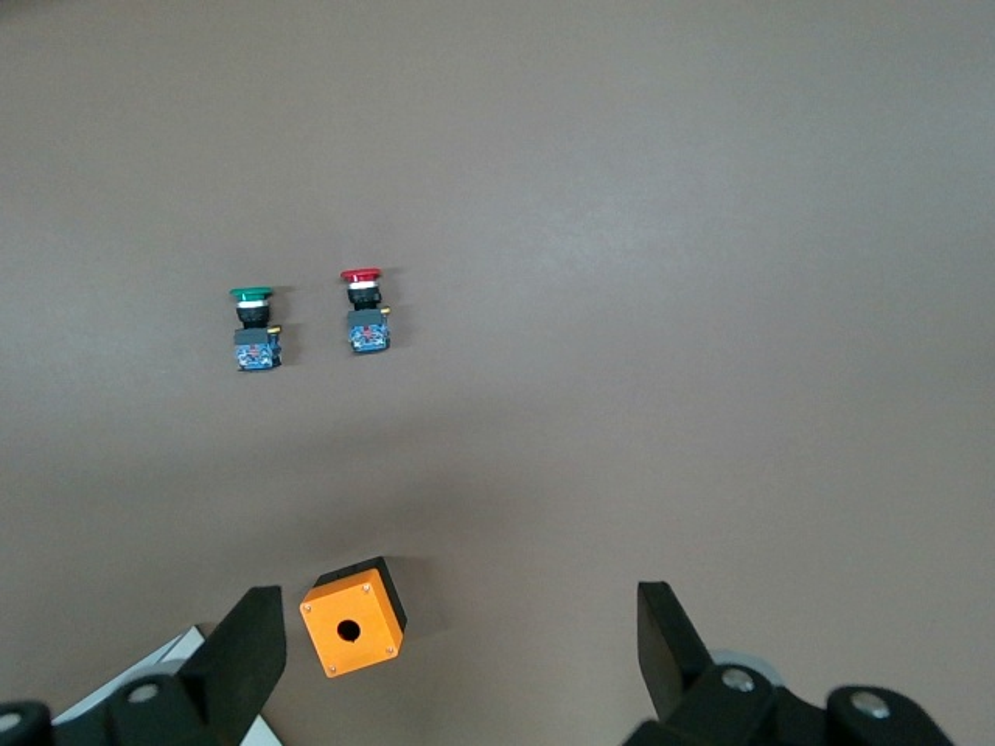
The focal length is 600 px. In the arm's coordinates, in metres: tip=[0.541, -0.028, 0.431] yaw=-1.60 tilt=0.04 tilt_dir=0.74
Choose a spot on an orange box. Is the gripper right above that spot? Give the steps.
Orange box: pixel (353, 613)
Going straight down, the gripper lands at: (497, 396)
Offset right in the image ≈ -0.135 m
Offset up in the image ≈ -0.195 m
Image right, in the arm's axes = (cos(yaw), sin(yaw)) = (cos(-1.60), sin(-1.60)) = (-0.029, -1.000)
Image up, in the arm's axes = (-sin(yaw), cos(yaw)) = (1.000, -0.029)
Move = offset right · image right + offset up · image up = -0.135 · (-0.029, -1.000) + (-0.195) · (1.000, -0.029) = (-0.191, 0.141) m
Target = tip + move = (0.541, -0.028) + (-0.191, 0.141) = (0.350, 0.113) m
Length of the move = √((-0.191)² + 0.141²) = 0.237 m
Lined up (within 0.02 m)? 0.237 ≥ 0.02, so no
